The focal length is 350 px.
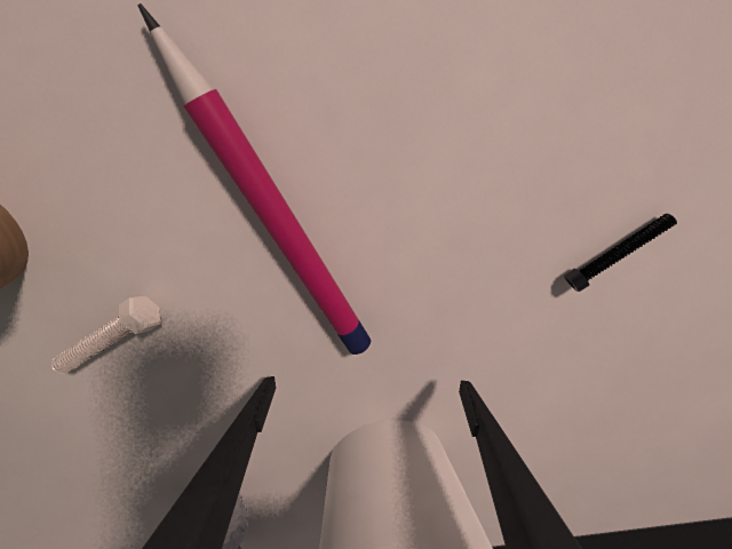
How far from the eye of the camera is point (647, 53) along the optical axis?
0.369ft

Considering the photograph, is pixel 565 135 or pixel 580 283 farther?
pixel 580 283

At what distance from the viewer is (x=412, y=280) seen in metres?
0.14

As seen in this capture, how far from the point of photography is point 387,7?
0.325 ft

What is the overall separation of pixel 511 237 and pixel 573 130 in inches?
1.64

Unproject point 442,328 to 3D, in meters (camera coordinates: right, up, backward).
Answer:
(0.034, -0.025, -0.159)

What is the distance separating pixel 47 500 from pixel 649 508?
399 millimetres

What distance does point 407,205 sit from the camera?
128mm

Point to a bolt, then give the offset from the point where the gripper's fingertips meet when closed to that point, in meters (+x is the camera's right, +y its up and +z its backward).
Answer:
(129, 320), offset (-0.084, 0.031, 0.029)

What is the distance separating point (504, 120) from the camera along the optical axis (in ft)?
0.39

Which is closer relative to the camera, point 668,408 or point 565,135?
point 565,135

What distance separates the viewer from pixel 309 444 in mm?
188

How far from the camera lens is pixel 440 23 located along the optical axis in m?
0.10

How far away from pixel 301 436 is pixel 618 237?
17.5cm

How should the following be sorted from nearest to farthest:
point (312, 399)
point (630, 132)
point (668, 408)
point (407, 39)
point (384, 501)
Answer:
point (407, 39) → point (630, 132) → point (384, 501) → point (312, 399) → point (668, 408)

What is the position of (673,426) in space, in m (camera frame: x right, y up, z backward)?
(0.190, -0.094, -0.218)

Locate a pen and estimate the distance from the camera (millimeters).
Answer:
[257,188], 109 millimeters

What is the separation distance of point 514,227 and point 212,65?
0.382 feet

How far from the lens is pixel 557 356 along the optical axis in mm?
176
